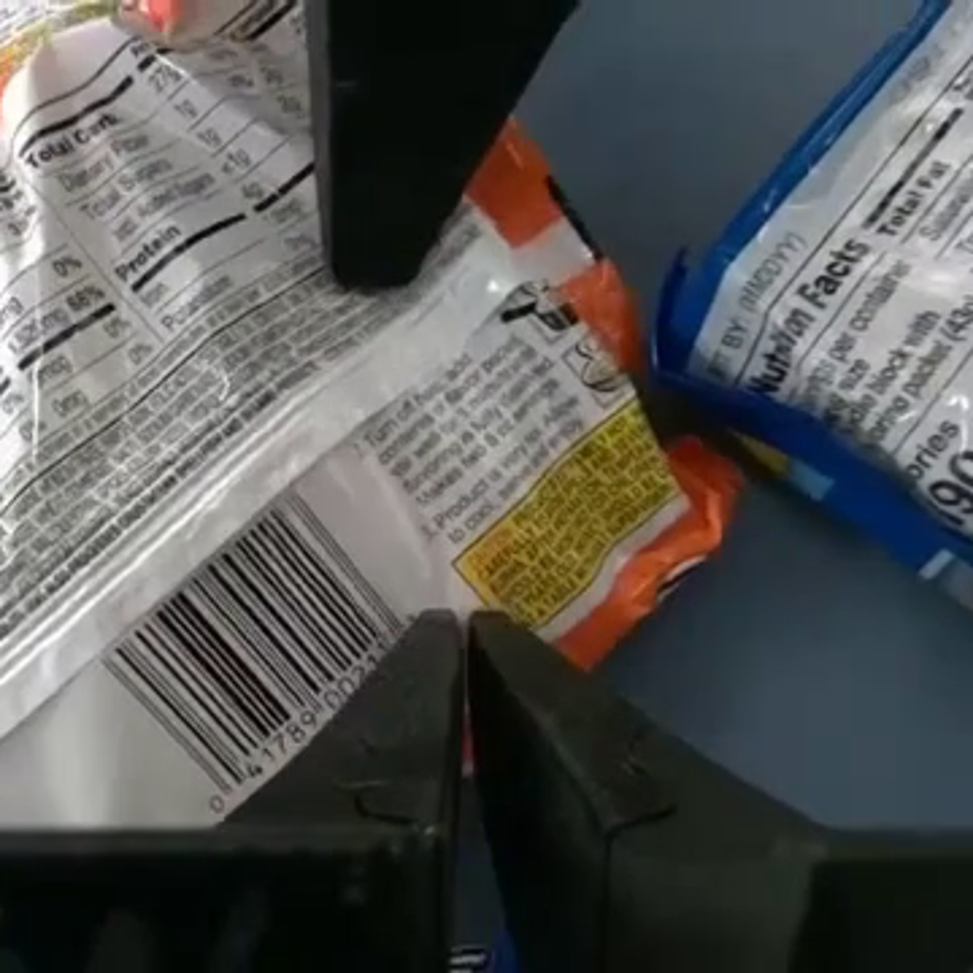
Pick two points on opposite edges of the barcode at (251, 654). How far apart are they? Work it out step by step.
Real span: about 2.9 cm
Edges: (169, 731), (349, 564)
Span in pixels = sqrt((349 - 169)^2 + (731 - 564)^2) = 246 px
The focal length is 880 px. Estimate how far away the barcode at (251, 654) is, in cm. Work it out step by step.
Distance = focal length * real span / span in pixels = 880 * 2.9 / 246 = 10.4 cm
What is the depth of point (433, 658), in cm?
9.0
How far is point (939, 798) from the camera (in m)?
0.11
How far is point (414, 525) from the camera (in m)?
0.11
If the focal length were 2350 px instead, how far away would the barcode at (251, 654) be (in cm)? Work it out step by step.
Distance = focal length * real span / span in pixels = 2350 * 2.9 / 246 = 27.7 cm
